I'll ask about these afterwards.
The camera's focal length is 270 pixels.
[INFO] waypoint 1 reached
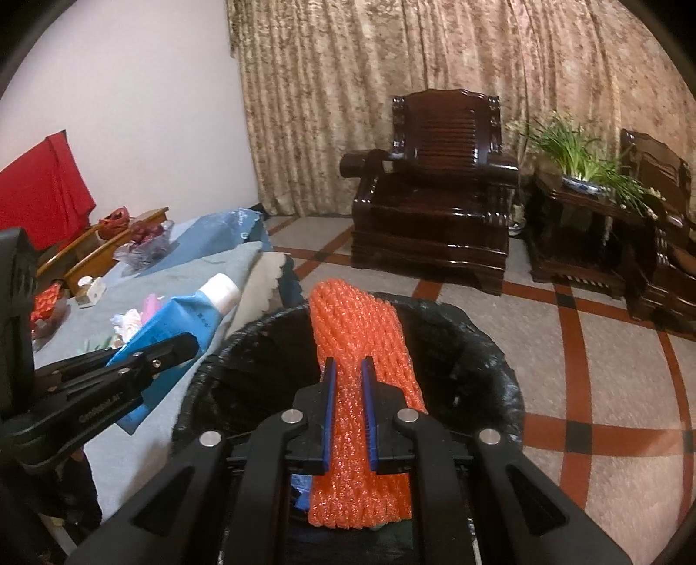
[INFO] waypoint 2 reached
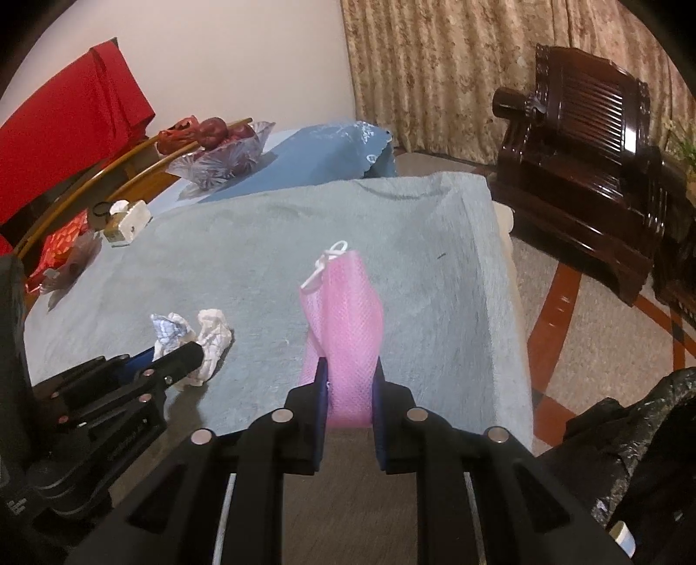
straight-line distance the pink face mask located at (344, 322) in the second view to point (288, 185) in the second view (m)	0.375
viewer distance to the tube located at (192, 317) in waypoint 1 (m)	0.165
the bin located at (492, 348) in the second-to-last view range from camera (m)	0.247
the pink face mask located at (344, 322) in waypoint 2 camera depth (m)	0.112
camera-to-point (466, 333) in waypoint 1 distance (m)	0.271
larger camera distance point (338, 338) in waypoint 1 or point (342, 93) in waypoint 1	point (342, 93) in waypoint 1
